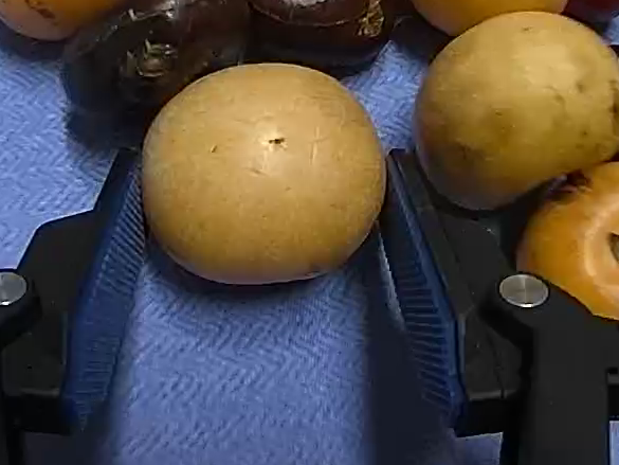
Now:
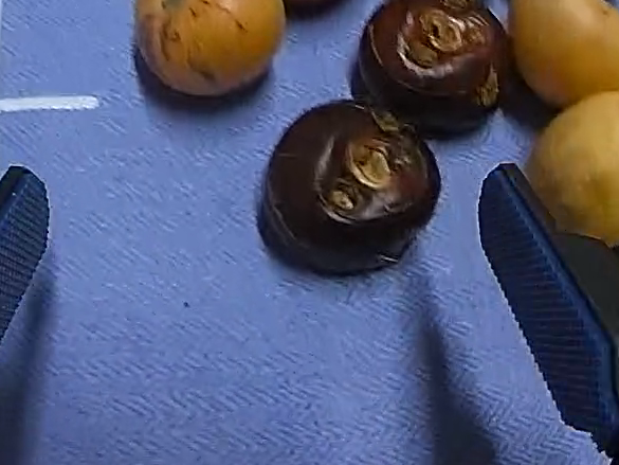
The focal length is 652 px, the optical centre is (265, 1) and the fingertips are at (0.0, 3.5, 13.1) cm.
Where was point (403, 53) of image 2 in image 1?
out of view
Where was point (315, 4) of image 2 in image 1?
out of view
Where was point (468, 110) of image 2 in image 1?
[352, 44]
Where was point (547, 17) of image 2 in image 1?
out of view
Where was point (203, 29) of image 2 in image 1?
out of view
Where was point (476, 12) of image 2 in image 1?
out of view
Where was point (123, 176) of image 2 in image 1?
out of view
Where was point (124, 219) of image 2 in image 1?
out of view
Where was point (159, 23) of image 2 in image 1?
out of view
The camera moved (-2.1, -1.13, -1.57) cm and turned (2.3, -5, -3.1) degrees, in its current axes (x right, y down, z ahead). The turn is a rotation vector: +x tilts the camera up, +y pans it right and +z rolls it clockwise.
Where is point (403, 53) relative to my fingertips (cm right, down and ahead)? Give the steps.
In image 1: out of view, so can't triangulate
Depth ~ 16.1 cm
Right of the camera = (x - centre x) * depth / focal length = (403 - 265) * 16.1 / 652 = 3.4 cm
Down from the camera = (y - centre y) * depth / focal length = (53 - 1) * 16.1 / 652 = 1.3 cm
Offset = (right, down, depth) - fingertips = (3.4, 1.3, 16.1) - (0.0, 3.5, 13.1) = (3.4, -2.2, 3.0) cm
Between the fingers? no
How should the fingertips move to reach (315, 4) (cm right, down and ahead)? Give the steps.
In image 1: out of view, so can't triangulate
Depth ~ 19.4 cm
Right of the camera = (x - centre x) * depth / focal length = (315 - 265) * 19.4 / 652 = 1.5 cm
Down from the camera = (y - centre y) * depth / focal length = (4 - 1) * 19.4 / 652 = 0.1 cm
Offset = (right, down, depth) - fingertips = (1.5, 0.1, 19.4) - (0.0, 3.5, 13.1) = (1.5, -3.4, 6.3) cm
Between the fingers? no
